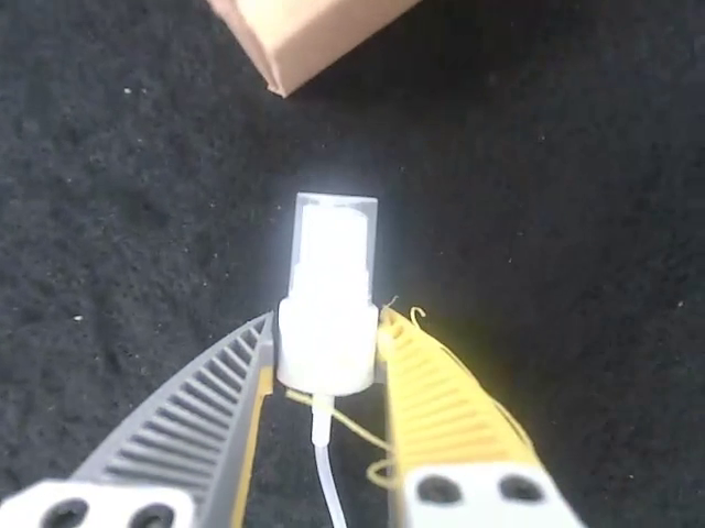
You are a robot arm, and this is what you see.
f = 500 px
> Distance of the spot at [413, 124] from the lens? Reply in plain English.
It's roughly 11.9 cm from the lens.
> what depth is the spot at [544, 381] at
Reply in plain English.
It's roughly 13.0 cm from the lens.
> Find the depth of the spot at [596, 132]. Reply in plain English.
12.0 cm, roughly.
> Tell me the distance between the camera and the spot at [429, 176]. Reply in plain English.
It's about 12.0 cm away.
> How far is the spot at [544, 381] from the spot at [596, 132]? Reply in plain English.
Roughly 6.3 cm.
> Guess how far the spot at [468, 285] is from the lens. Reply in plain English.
About 12.5 cm from the camera.
